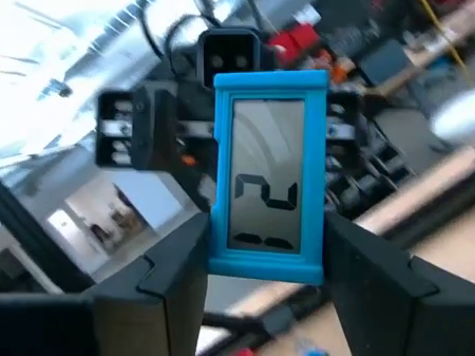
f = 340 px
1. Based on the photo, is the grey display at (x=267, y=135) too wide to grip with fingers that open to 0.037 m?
nope
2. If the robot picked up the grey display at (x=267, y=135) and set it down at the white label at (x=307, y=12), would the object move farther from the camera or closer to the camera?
farther
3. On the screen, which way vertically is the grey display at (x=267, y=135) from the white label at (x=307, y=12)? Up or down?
down
